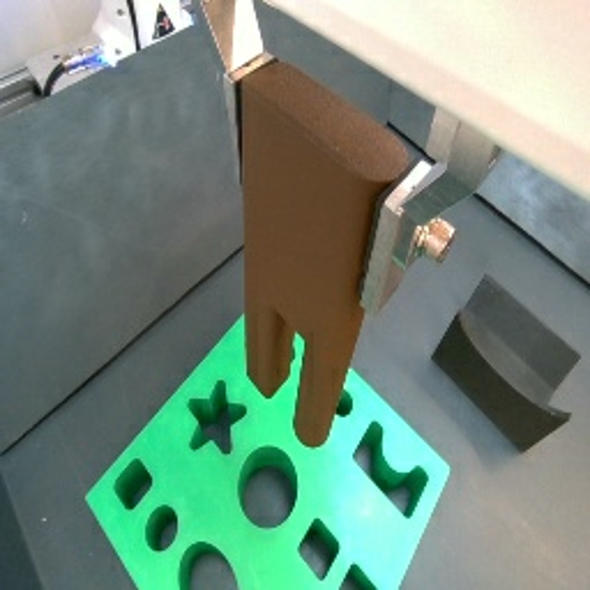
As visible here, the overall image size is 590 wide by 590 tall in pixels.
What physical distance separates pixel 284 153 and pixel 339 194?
26mm

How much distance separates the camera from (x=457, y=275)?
0.494m

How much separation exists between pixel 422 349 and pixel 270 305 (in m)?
0.313

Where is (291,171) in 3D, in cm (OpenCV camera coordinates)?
(0.1, -3.5, 13.3)

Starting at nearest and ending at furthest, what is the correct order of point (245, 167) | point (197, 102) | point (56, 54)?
point (245, 167) → point (197, 102) → point (56, 54)

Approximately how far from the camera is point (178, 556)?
11.40 inches

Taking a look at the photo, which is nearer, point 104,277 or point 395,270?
point 395,270

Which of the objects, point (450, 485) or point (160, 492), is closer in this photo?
point (160, 492)

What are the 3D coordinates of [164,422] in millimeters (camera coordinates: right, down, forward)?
(-115, 88, 337)

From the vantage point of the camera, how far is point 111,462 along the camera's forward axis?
0.366 metres

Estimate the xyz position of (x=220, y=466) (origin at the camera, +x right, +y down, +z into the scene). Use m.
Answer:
(-0.061, 0.113, 0.322)

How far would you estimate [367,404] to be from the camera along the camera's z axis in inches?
13.91

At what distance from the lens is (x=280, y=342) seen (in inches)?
8.35

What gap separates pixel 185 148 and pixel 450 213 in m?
0.390

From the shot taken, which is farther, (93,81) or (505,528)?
(93,81)

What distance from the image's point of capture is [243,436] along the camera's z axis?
33.4 centimetres

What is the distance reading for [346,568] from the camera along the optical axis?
291 millimetres

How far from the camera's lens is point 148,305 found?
1.408 ft

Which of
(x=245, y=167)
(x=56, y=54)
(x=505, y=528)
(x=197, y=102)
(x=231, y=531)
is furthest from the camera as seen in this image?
(x=56, y=54)

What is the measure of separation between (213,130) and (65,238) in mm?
195

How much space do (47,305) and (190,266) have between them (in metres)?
0.156

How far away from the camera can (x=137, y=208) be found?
1.354 ft

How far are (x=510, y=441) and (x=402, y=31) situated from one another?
1.379 feet
